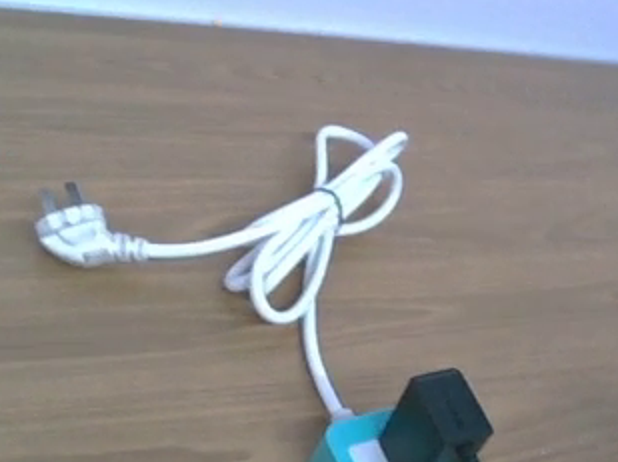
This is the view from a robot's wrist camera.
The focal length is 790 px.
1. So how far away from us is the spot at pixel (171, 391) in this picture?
Looks like 0.377 m.
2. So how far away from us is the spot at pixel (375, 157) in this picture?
Looks like 0.482 m.
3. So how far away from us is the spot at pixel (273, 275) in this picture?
Looks like 0.414 m.
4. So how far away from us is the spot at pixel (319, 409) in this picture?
Looks like 0.393 m.
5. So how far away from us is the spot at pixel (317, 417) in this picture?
Looks like 0.389 m.
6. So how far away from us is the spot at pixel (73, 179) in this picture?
Looks like 0.467 m.
